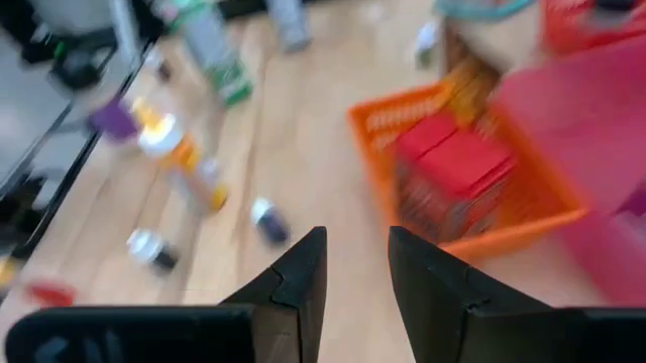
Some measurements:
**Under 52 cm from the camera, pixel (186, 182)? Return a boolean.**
true

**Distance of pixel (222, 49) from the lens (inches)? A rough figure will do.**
15 in

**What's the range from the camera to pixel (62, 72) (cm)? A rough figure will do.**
33 cm

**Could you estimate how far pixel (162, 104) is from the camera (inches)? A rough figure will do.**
18 in

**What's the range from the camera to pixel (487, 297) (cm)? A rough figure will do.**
6 cm

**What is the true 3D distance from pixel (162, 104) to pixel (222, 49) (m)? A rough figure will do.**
0.15 m

